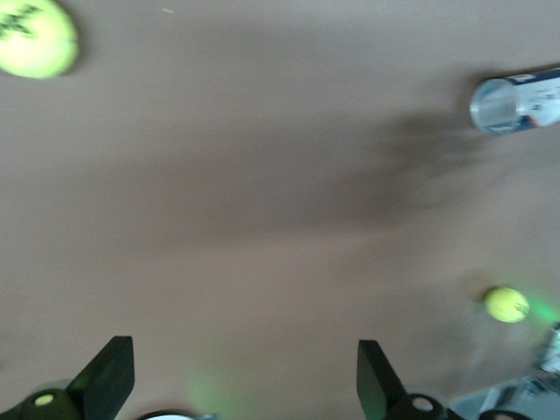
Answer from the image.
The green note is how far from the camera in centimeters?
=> No green note in view, so I can't say.
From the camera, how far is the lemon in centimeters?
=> No lemon in view, so I can't say.
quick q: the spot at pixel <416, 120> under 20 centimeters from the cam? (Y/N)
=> N.
